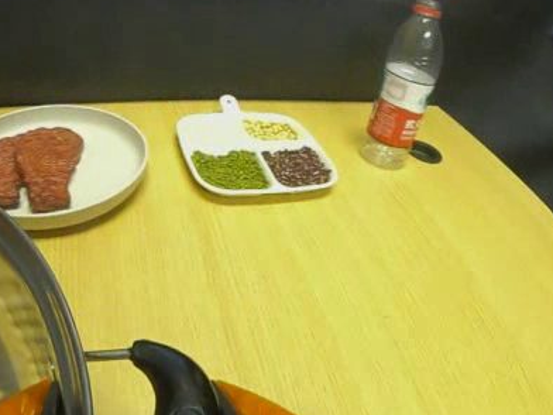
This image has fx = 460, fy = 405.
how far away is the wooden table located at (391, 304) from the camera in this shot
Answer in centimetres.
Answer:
Around 36.5 cm.
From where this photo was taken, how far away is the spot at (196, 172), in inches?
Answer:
Around 17.0 in.
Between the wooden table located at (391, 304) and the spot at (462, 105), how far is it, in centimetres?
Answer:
Around 51.8 cm.
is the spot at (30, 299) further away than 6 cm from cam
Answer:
Yes.
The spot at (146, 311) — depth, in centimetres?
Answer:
Around 31.0 cm.
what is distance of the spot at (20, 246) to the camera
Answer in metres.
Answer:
Around 0.134 m.
